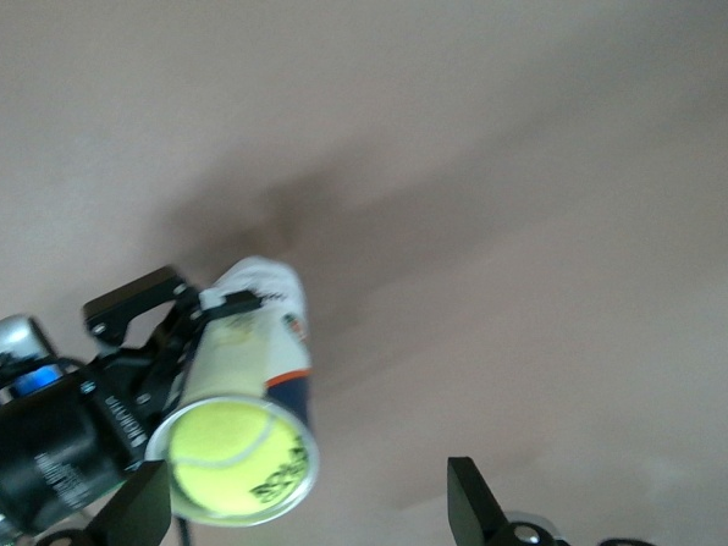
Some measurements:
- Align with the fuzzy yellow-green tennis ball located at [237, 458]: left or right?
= left
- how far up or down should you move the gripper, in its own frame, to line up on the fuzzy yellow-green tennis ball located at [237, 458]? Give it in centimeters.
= down 2.1
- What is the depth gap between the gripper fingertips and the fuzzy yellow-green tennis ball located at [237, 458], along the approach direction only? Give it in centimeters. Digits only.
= 5.0
